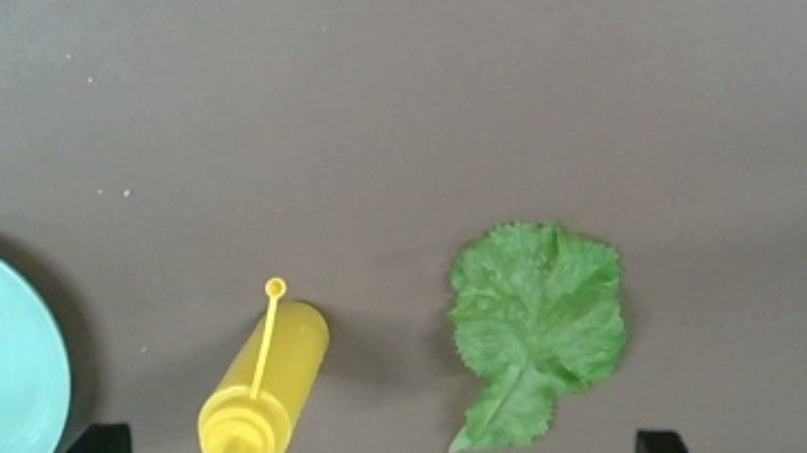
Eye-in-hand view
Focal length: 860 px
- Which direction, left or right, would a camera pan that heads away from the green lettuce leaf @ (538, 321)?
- left
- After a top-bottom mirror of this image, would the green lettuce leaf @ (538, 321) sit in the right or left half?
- right
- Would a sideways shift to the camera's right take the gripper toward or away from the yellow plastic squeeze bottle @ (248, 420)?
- away from
